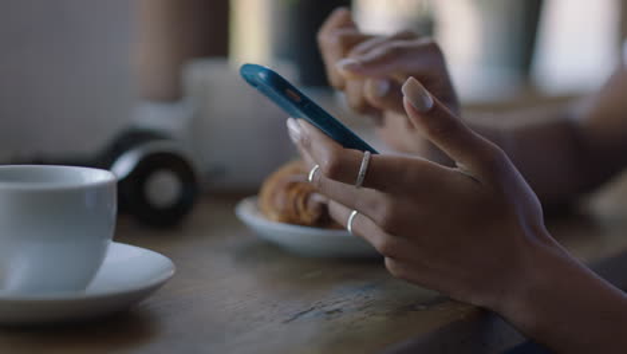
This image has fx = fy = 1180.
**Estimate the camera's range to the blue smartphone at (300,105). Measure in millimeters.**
751 millimeters.

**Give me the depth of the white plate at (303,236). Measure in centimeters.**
91.0 centimeters.

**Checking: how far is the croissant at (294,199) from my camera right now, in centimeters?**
94.9 centimeters.

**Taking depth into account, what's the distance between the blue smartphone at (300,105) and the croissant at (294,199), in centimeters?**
20.9 centimeters.

